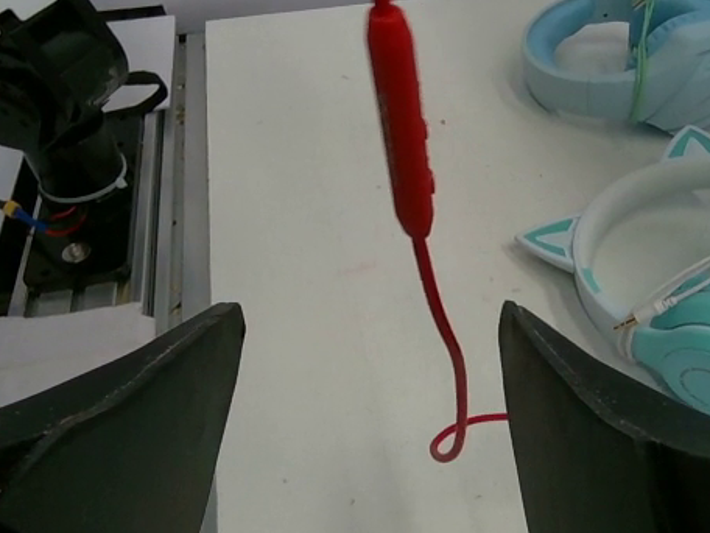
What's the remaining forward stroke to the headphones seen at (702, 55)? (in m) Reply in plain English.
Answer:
The axial distance from the jaws to the headphones seen at (702, 55) is 0.333 m.
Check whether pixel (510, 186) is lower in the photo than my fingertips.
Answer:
No.
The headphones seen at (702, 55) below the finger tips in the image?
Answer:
No.
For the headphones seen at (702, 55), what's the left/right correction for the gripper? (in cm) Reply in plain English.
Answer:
Lining my fingers up with the headphones seen at (702, 55) takes a sideways move of 24.2 cm right.
